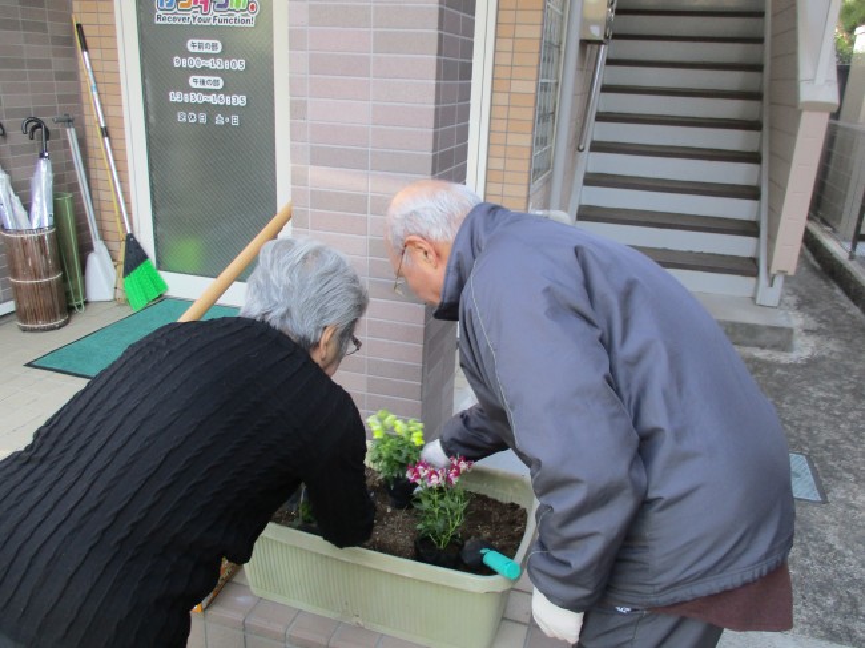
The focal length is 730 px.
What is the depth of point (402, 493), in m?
2.082
